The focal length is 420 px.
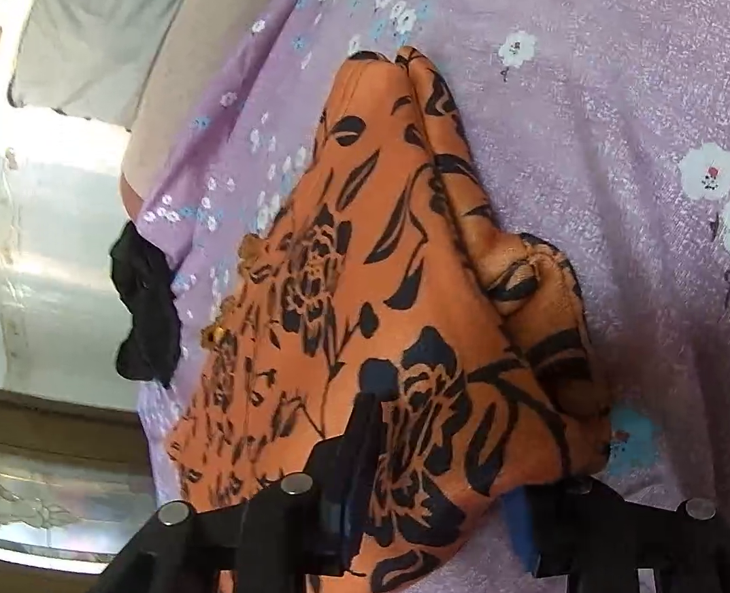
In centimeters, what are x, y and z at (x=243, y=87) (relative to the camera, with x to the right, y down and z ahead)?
(-18.7, -30.0, 54.0)

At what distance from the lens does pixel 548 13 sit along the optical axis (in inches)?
5.20

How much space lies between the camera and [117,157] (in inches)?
33.35

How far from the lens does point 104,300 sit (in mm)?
1092

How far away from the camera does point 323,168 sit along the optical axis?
227 mm

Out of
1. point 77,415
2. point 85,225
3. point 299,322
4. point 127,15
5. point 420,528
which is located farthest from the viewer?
point 77,415

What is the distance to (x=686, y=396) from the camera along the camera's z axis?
0.251ft

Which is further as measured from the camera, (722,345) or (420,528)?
(420,528)

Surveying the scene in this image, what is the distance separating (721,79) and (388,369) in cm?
13.7

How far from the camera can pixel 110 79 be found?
62.1 centimetres

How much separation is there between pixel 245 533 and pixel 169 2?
0.819 m

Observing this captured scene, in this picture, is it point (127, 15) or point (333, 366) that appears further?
point (127, 15)

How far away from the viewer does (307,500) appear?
3.04 inches

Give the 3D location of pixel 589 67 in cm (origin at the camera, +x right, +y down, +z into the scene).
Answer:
(7.4, -8.0, 11.3)

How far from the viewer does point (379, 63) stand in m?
0.191

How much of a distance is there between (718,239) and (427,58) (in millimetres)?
174

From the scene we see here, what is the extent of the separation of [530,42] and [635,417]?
0.148 metres

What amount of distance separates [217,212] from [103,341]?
93.3 cm

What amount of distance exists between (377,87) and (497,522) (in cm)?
19.3

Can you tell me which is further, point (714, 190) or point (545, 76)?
point (545, 76)

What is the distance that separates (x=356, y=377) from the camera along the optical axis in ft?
0.497

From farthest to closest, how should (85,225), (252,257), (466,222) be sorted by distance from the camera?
(85,225)
(252,257)
(466,222)

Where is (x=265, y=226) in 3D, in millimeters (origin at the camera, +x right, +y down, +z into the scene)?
(-96, -66, 391)
